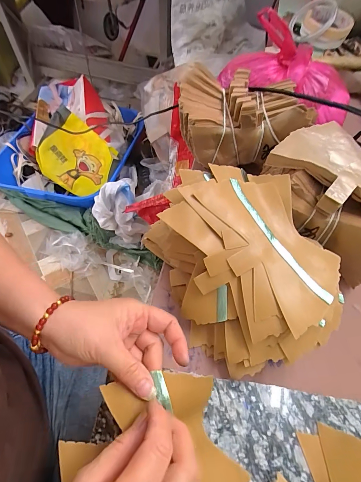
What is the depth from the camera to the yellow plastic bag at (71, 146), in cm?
112.0
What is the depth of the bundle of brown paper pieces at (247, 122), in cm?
41.1
